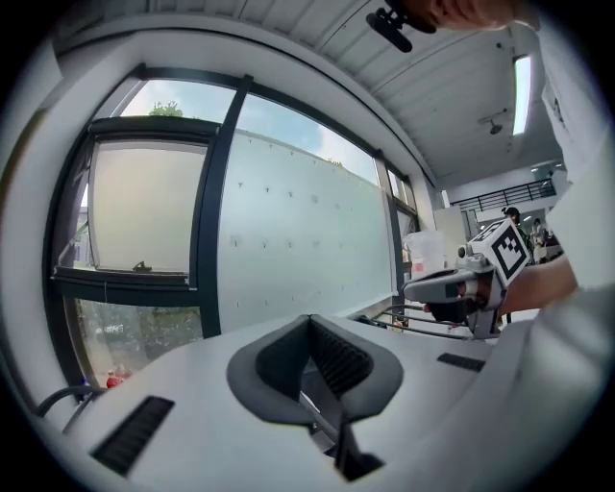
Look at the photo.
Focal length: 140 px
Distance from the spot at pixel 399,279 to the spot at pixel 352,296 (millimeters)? Estimated: 757 millimetres.
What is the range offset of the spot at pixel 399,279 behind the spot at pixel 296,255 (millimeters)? The spot at pixel 399,279 sits 582 millimetres further back.
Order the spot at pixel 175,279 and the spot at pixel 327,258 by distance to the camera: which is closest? Should be the spot at pixel 175,279.
